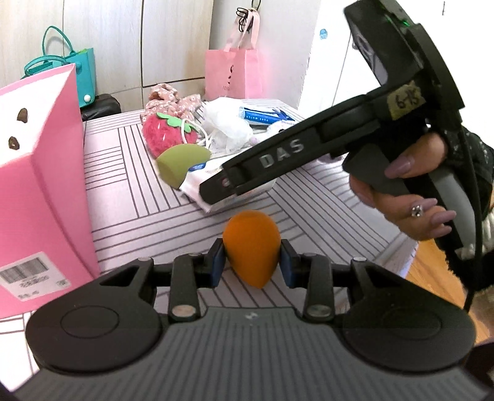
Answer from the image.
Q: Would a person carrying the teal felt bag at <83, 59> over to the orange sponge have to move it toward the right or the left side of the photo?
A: Right
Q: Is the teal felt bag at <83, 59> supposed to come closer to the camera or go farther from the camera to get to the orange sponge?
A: Closer
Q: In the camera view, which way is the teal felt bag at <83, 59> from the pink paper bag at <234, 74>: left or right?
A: Left
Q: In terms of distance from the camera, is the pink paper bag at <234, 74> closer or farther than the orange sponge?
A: Farther
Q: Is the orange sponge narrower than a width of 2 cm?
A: No
